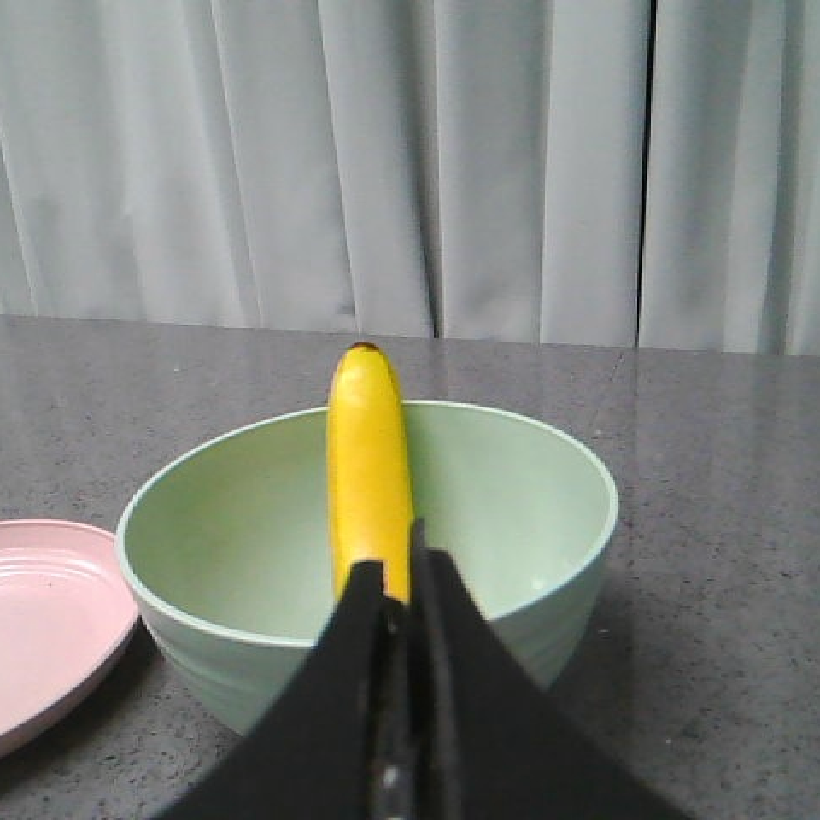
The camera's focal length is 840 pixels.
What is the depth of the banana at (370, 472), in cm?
40.0
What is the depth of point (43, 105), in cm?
92.7
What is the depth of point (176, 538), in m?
0.38
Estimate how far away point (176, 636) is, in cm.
28.3
